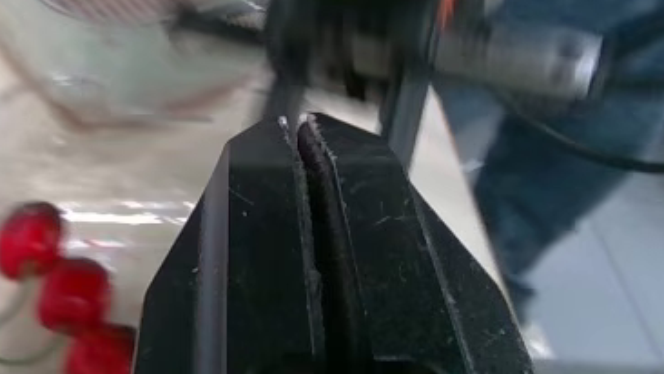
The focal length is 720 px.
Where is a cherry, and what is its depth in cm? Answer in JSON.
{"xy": [28, 249], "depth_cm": 28.0}
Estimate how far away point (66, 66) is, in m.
0.346
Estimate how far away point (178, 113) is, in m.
0.371
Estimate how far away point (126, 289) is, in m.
0.290
